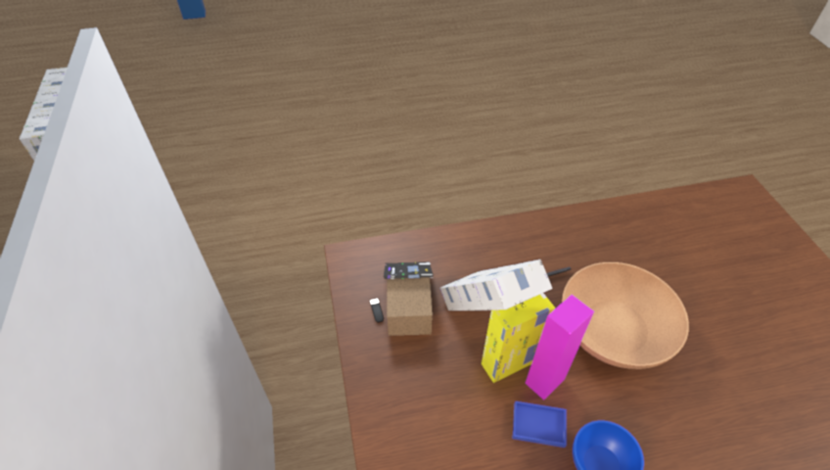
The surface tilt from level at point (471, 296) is 90 degrees.
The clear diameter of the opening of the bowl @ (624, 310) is 8in.
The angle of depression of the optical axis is 49 degrees.
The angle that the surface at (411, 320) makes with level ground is 88 degrees.
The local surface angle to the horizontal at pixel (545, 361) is 90 degrees.
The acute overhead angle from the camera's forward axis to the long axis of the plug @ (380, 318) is 16 degrees.
